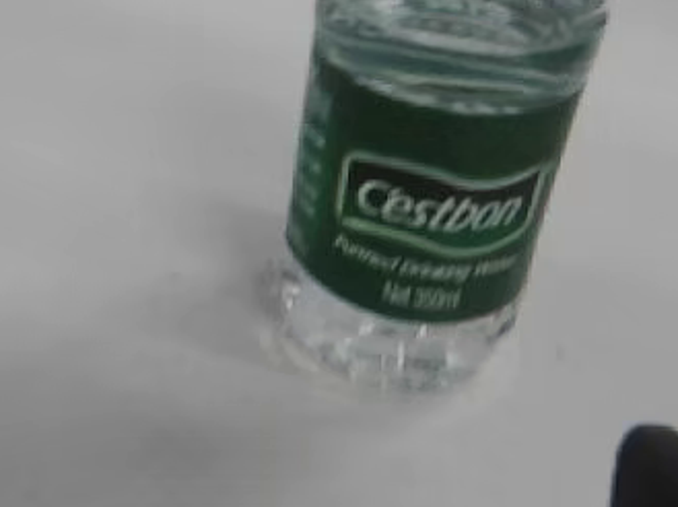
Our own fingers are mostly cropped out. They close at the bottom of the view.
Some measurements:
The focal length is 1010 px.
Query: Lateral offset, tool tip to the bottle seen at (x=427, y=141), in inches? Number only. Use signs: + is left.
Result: -1.2
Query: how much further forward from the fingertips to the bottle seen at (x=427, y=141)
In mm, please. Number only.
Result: 91
